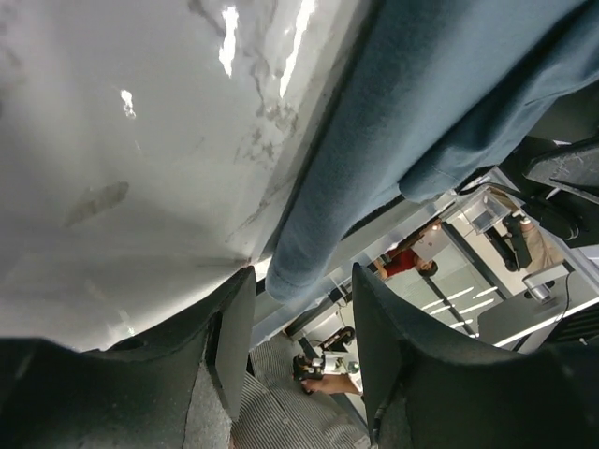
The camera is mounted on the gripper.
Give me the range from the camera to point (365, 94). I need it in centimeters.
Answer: 7 cm.
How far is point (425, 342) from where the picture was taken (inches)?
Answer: 3 in.
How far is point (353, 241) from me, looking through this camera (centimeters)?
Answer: 27 cm.
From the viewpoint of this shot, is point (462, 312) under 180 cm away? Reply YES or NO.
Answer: NO.
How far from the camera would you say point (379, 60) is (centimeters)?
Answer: 7 cm.
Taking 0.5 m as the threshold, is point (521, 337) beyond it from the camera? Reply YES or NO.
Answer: YES.
